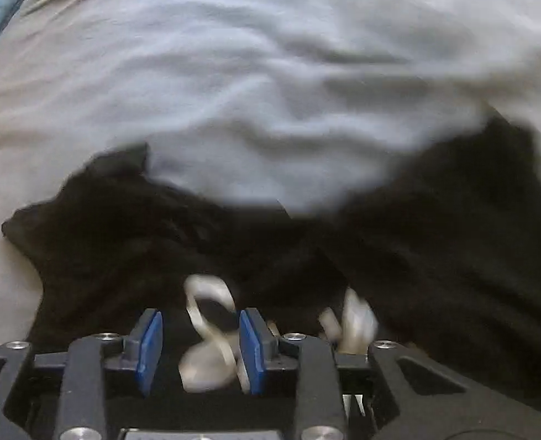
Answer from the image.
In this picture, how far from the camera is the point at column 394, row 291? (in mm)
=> 251 mm
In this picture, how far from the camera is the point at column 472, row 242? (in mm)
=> 251 mm
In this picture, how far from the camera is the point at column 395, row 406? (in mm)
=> 70 mm
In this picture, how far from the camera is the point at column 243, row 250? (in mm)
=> 291 mm
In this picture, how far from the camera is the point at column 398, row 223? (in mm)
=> 266 mm
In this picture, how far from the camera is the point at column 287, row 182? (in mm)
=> 324 mm
